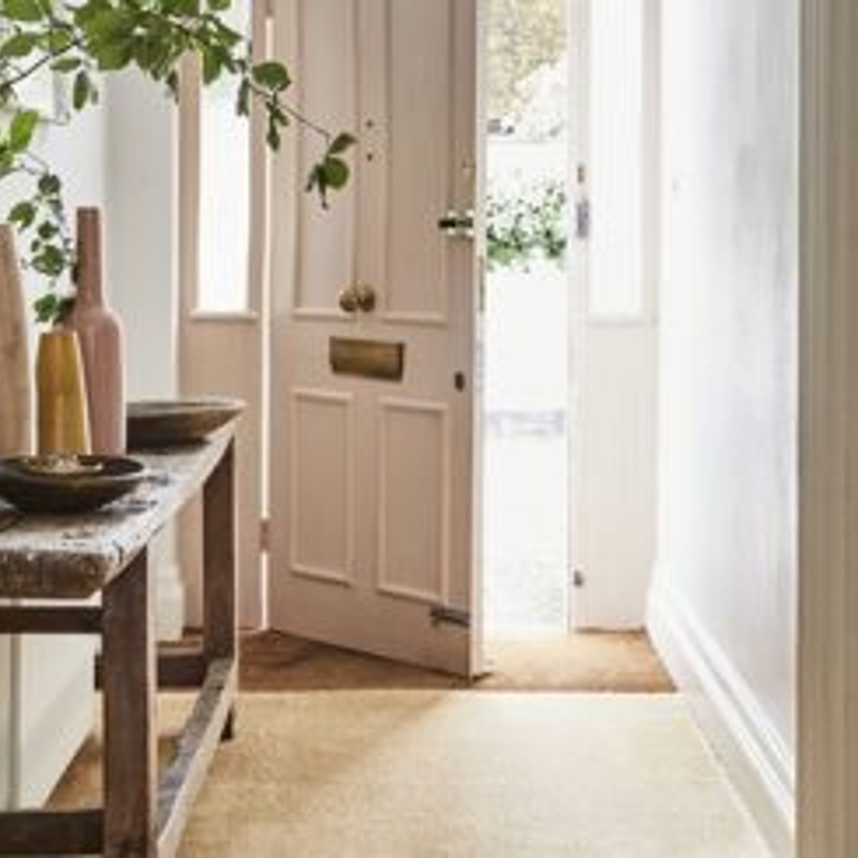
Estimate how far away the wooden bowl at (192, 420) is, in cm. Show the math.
Edges: (126, 413), (245, 406)
Real size ≈ 24.9 cm
Size in pixels = √((245 − 126)² + (413 − 406)²) = 119 px
Focal length ≈ 1780 px
Depth = focal length × real size / size in pixels = 1780 × 24.9 / 119 = 372.5 cm
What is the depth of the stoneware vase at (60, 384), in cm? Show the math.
Edges: (61, 326), (65, 456)
Real size ≈ 21.9 cm
Size in pixels = √((65 − 61)² + (456 − 326)²) = 130 px
Depth = focal length × real size / size in pixels = 1780 × 21.9 / 130 = 299.9 cm
